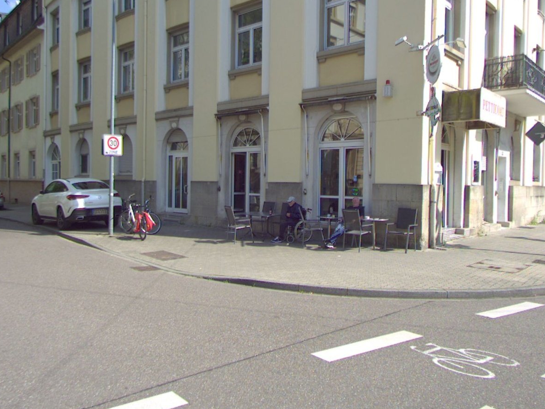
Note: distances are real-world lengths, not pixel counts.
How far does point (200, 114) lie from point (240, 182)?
13.1 ft

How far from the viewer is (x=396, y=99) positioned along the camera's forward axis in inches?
468

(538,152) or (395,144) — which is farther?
(538,152)

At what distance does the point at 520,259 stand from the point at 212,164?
9684 mm

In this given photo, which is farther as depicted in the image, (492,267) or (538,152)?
(538,152)

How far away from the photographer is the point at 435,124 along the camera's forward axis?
38.3 feet

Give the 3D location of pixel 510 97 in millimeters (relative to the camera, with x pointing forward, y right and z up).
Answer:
(15101, 7450, 3278)

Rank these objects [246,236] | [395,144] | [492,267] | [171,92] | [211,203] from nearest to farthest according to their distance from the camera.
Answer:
[492,267] → [395,144] → [246,236] → [211,203] → [171,92]

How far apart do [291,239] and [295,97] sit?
4186mm

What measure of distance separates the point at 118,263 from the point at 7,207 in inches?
857

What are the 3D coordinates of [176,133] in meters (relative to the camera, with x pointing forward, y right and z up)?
(17.77, -3.80, 2.71)

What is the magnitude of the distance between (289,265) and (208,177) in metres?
7.74

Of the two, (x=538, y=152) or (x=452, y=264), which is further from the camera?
(x=538, y=152)

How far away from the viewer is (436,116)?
10912 mm

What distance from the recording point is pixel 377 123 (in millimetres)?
12287

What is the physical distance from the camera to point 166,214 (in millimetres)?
18006

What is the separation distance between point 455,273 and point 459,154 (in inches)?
248

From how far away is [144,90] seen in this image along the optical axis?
1831 centimetres

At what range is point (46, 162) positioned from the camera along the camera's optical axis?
25366mm

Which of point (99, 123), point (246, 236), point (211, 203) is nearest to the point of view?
point (246, 236)

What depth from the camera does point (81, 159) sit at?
2261cm

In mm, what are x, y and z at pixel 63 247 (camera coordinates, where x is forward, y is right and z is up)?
(11399, -5364, -1067)

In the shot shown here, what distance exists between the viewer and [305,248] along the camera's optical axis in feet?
37.6
